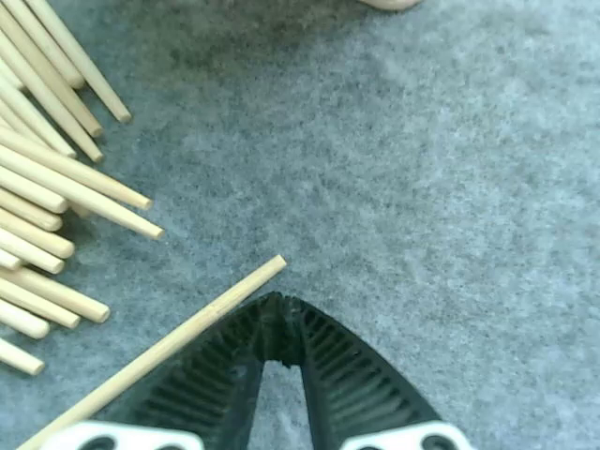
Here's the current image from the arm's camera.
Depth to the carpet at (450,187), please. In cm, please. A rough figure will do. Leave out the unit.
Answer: 15
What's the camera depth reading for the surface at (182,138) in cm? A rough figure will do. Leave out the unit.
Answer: 15
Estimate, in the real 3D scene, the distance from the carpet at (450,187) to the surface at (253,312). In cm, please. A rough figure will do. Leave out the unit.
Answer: 8
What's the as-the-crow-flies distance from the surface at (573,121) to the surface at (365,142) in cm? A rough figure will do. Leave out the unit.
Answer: 8
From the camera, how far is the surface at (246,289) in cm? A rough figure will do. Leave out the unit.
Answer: 13
